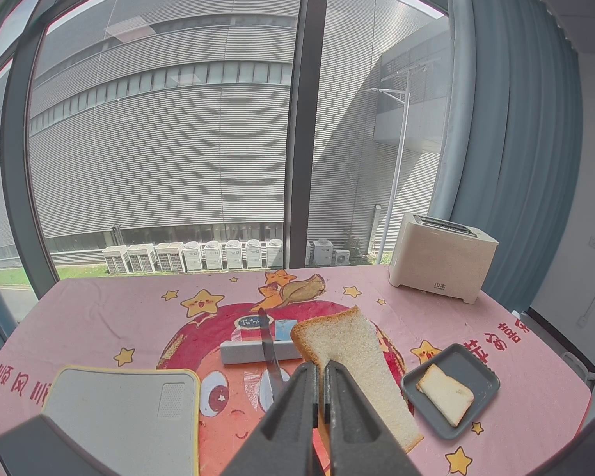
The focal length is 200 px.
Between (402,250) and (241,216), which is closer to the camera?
(402,250)

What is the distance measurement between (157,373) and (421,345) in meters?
0.41

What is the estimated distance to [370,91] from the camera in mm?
621

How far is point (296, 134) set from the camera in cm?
63.4

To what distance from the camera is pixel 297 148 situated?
648 mm

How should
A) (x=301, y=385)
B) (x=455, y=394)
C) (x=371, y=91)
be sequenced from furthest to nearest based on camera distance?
(x=371, y=91), (x=455, y=394), (x=301, y=385)

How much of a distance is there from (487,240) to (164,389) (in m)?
0.63

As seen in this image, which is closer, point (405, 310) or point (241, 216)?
point (405, 310)

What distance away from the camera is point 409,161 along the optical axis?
2.352ft

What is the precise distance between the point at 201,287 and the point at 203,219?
1.336 feet

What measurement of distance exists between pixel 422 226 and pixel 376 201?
409mm

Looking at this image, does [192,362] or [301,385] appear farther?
[192,362]

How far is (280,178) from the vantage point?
2.384 ft

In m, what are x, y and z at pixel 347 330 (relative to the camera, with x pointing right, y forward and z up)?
(0.022, 0.084, -0.042)

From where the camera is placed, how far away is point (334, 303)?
381 millimetres

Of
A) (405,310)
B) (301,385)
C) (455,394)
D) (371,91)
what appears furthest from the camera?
(371,91)

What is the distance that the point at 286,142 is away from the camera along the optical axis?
68.5 centimetres

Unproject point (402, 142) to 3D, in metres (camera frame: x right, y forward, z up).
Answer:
(0.388, 0.685, 0.370)

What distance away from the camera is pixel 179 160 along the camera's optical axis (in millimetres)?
656

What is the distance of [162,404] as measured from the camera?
17.3cm

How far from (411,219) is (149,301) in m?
0.58

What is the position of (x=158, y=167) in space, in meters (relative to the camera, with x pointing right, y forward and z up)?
(-0.499, 0.651, 0.263)

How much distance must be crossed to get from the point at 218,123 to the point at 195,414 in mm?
761
